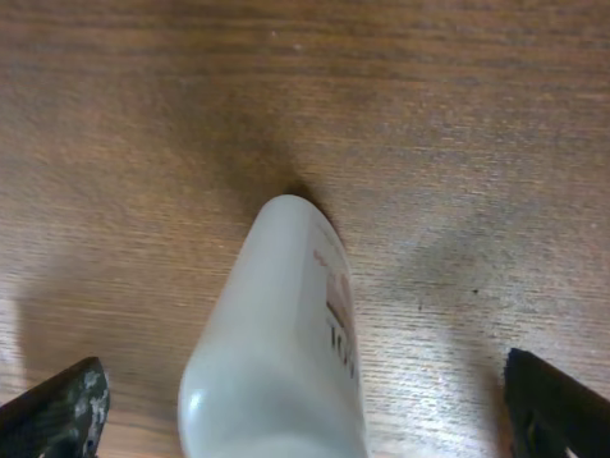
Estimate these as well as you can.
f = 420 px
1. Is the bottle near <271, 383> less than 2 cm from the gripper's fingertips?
nope
